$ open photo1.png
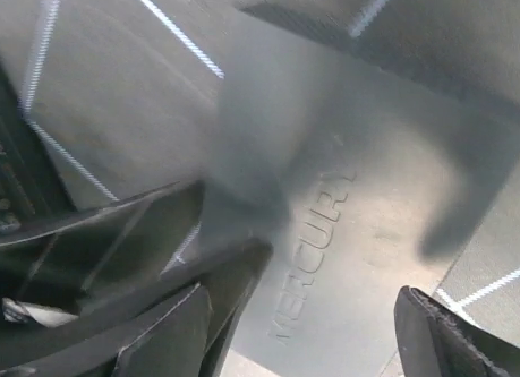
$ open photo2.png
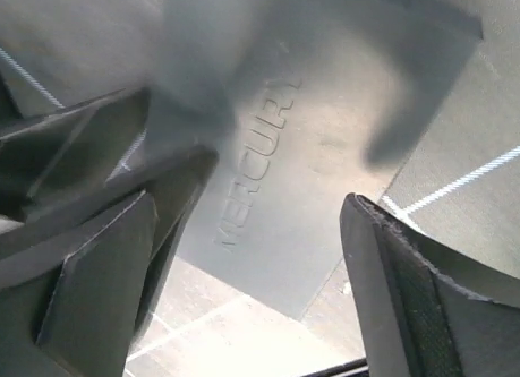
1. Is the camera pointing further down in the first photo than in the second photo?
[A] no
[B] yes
[A]
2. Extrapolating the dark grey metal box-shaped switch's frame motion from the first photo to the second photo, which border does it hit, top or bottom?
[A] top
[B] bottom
[A]
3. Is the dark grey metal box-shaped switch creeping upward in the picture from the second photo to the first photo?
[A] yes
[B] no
[B]
